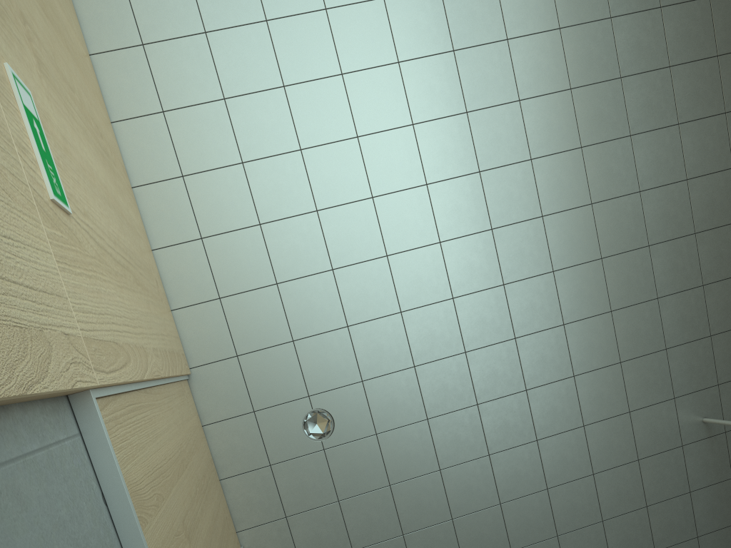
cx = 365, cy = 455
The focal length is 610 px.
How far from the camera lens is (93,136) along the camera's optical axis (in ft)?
7.76

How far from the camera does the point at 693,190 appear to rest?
12.2 feet

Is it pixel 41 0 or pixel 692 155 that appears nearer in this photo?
pixel 41 0

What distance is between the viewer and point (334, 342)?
3.46 metres

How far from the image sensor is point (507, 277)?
11.8 feet

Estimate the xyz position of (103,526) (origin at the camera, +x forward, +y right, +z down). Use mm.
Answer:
(1345, -580, 157)

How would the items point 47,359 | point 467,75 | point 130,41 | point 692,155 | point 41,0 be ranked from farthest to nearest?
point 692,155
point 467,75
point 130,41
point 41,0
point 47,359

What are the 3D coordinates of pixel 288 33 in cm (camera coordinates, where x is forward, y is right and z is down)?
(319, -40, -222)

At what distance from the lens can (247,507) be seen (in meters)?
3.51

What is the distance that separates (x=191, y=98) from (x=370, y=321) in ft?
4.82

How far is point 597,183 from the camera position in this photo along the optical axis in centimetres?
360

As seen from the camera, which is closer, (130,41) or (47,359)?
(47,359)

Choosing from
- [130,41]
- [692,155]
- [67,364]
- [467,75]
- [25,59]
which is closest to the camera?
[67,364]

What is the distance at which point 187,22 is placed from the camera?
310 cm

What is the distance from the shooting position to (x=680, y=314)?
3.82m

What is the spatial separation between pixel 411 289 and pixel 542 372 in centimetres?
96

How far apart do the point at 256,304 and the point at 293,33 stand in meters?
1.41

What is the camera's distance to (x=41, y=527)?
102 cm

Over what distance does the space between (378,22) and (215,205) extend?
1.32m

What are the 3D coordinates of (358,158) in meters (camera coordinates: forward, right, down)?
(3.34, -0.04, -1.64)

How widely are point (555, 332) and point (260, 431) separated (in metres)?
1.87

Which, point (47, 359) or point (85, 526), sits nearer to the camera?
point (47, 359)

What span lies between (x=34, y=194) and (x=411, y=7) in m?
2.87
